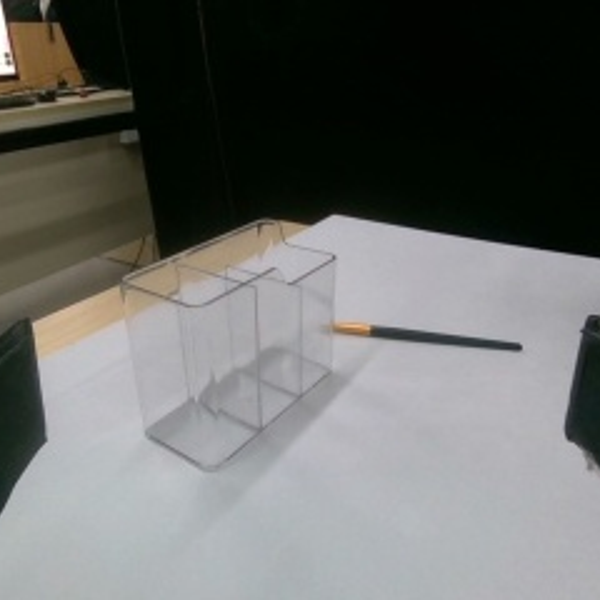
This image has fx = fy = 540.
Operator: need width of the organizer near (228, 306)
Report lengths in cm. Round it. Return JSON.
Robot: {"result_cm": 13}
